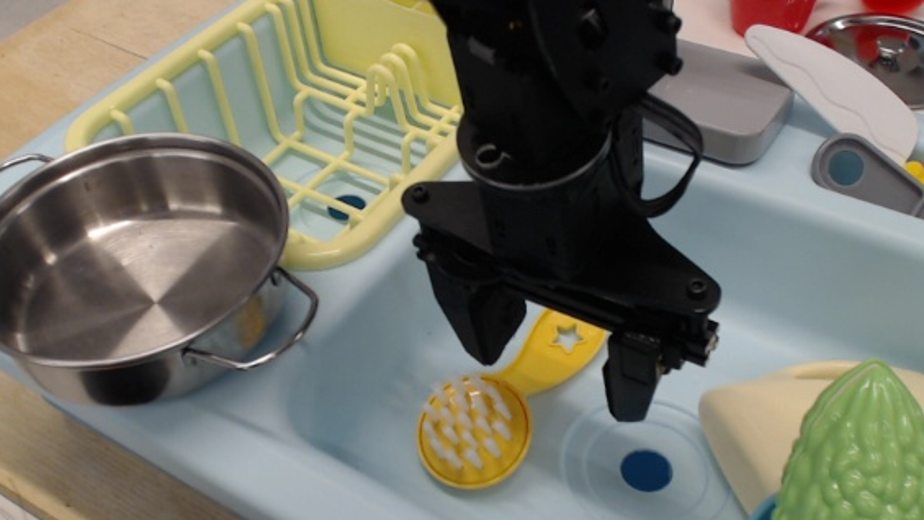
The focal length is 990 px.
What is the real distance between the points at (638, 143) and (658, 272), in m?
0.038
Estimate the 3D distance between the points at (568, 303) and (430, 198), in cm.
5.3
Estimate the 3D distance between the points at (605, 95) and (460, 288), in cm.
9.7
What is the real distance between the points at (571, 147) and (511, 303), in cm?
10.6
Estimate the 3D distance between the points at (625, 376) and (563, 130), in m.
0.088
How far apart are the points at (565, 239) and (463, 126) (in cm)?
4.0
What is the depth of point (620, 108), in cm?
23.7
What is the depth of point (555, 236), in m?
0.264
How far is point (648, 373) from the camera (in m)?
0.285
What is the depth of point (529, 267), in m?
0.282
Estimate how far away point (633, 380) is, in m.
0.292
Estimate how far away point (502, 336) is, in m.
0.346
